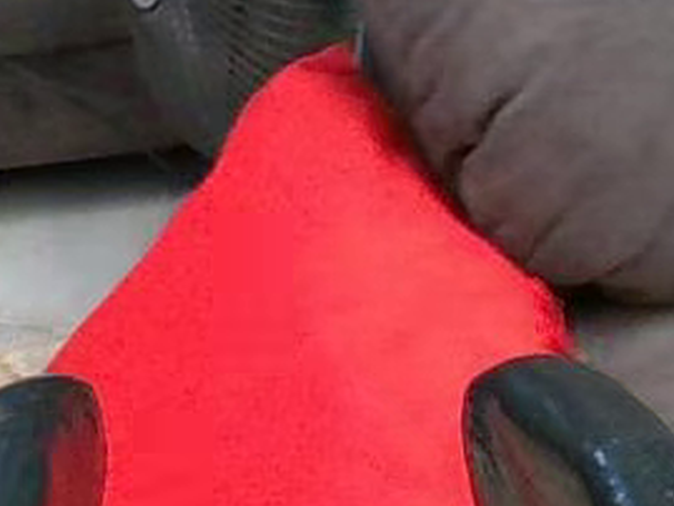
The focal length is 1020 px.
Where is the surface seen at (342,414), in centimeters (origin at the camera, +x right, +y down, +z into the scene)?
(0.1, 4.5, 28.0)

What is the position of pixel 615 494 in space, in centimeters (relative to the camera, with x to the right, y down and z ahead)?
(1.9, 1.7, 7.3)

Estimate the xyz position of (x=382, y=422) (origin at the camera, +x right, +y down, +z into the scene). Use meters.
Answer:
(0.011, 0.046, 0.275)

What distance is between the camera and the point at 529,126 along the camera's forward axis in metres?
0.32

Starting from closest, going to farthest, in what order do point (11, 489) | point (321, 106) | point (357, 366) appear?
point (11, 489) → point (357, 366) → point (321, 106)

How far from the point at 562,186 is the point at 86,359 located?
7.39 inches

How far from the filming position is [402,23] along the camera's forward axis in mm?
355

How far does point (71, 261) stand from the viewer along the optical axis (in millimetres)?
978

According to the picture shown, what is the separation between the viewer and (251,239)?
35.3 cm

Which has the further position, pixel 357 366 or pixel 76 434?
pixel 357 366

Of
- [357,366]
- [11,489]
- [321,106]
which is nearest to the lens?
[11,489]

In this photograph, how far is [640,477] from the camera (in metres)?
0.07

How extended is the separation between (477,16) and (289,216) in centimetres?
8.8

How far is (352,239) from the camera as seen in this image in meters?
0.33

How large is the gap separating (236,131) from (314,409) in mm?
184

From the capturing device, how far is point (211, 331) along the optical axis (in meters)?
0.33

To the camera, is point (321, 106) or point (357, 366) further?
point (321, 106)

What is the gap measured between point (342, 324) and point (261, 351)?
0.086 ft

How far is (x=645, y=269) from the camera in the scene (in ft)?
1.10

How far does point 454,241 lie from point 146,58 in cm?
42.2

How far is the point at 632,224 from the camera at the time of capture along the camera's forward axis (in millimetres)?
326

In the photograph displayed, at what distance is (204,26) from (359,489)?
0.43m
